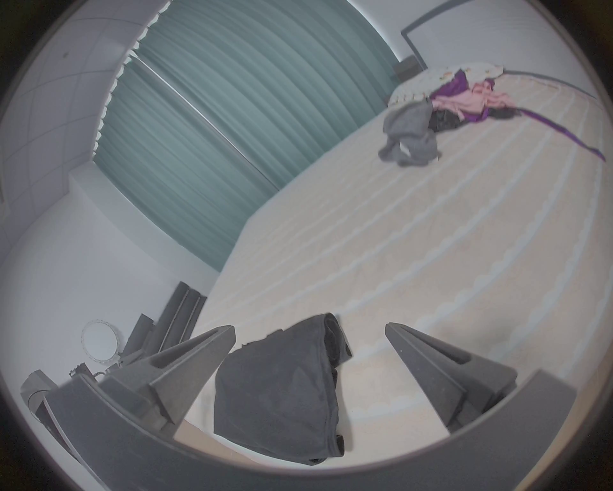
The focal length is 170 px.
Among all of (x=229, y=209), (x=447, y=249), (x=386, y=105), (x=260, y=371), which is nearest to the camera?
(x=447, y=249)

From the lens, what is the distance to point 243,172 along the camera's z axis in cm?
154.0

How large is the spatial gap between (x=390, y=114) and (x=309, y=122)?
3.861ft

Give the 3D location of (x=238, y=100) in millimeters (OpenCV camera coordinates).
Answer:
(-597, -1279, 1101)

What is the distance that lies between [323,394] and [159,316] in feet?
7.720

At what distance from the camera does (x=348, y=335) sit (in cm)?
22.2

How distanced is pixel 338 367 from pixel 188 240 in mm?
2543

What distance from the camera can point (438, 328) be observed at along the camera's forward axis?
0.148m

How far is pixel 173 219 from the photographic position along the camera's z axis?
6.038ft

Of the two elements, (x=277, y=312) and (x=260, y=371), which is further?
(x=277, y=312)

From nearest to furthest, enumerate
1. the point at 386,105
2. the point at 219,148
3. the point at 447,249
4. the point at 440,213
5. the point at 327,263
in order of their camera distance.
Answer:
the point at 447,249
the point at 440,213
the point at 327,263
the point at 386,105
the point at 219,148

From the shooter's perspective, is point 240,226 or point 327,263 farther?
point 240,226

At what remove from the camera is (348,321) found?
0.237 meters

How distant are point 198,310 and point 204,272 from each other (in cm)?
57.4

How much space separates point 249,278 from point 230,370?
337mm

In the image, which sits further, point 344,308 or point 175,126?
point 175,126

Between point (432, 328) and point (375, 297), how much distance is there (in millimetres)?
94

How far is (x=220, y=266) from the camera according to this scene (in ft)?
7.816

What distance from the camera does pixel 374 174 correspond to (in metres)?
0.456

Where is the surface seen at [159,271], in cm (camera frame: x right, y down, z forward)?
(-194.8, 34.2, 173.9)

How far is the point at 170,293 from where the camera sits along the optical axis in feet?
5.827

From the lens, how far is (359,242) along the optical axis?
12.89 inches

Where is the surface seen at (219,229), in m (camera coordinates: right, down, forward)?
(-1.116, -0.218, 1.975)
